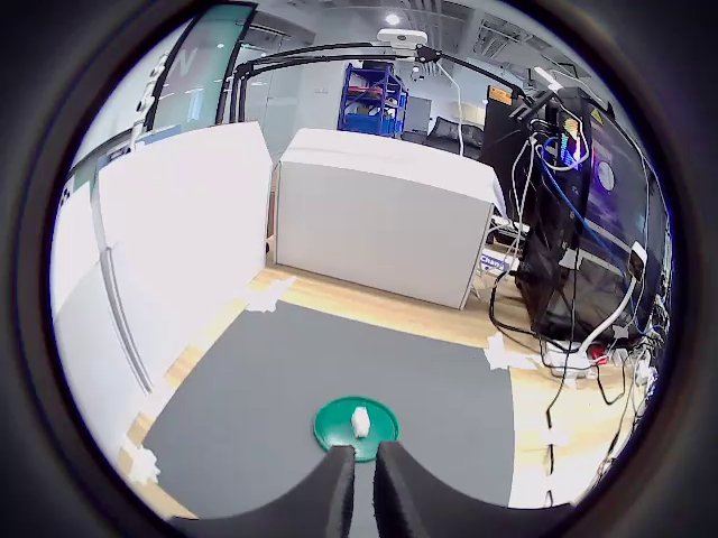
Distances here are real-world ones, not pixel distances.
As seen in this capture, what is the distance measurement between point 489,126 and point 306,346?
1.903ft

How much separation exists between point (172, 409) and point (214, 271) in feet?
0.70

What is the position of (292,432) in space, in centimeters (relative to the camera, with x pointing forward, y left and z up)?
(27.4, 7.0, -15.4)

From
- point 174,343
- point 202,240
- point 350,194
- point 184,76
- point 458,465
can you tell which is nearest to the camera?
point 458,465

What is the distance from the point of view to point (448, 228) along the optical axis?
451mm

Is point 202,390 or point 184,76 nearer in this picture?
point 202,390

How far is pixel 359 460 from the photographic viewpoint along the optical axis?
25.0cm

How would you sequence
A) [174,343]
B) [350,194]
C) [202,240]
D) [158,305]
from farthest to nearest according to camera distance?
[350,194], [202,240], [174,343], [158,305]

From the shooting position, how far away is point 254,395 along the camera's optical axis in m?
0.31

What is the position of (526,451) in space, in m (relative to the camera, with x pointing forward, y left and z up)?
(0.252, -0.194, -0.205)

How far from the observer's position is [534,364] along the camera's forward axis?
1.305 ft

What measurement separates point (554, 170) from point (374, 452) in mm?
508

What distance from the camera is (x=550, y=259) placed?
1.445ft

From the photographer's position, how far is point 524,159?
0.48 meters

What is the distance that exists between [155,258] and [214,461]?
0.716ft

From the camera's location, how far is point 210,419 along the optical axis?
258 mm

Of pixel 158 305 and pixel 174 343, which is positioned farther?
pixel 174 343

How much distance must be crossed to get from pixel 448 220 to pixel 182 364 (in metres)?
0.42

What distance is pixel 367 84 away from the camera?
3.80m

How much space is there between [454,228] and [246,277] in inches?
13.16

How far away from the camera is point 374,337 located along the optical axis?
1.402 feet

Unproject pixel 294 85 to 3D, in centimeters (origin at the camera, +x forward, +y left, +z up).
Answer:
(332.6, 91.0, 258.9)
